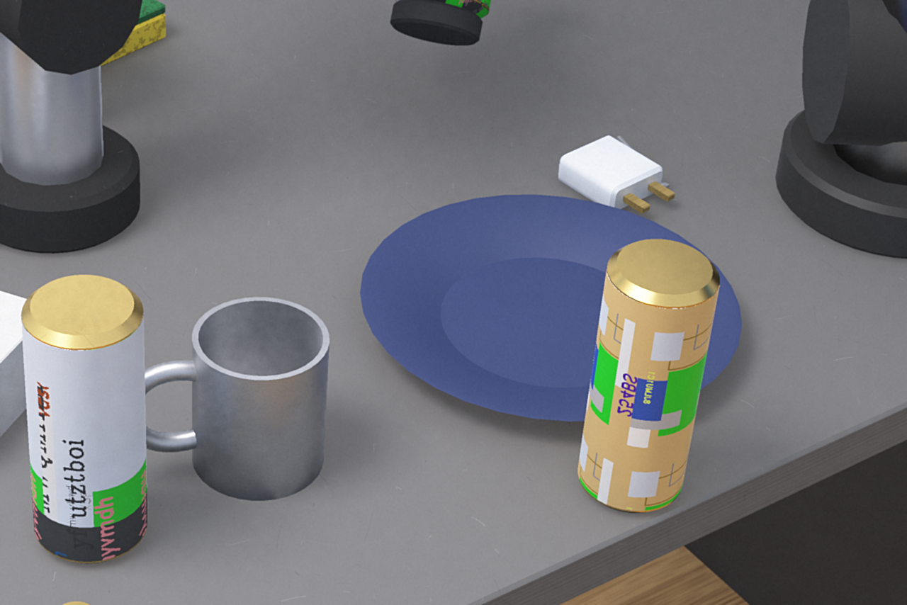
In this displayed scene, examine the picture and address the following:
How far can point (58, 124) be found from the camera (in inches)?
44.48

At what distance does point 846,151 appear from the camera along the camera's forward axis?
4.042 ft

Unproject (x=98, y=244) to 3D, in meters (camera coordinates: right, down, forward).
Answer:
(-0.201, -0.033, 1.165)

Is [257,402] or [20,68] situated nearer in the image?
[257,402]

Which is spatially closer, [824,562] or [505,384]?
[505,384]

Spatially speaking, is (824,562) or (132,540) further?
(824,562)

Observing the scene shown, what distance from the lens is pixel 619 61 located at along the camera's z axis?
138.7cm

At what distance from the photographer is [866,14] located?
1.159 metres

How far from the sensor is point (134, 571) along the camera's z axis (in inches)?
37.72

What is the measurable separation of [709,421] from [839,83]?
22.7 cm

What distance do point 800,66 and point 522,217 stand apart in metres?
0.302

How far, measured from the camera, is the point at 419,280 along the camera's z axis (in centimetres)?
114.7

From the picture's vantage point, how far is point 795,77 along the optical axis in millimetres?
1387

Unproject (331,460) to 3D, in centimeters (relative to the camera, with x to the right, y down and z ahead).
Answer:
(-6.2, 8.0, 103.2)

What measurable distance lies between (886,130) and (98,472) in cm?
51.8

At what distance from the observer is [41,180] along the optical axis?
114.9 centimetres

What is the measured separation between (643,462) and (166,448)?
0.762 feet
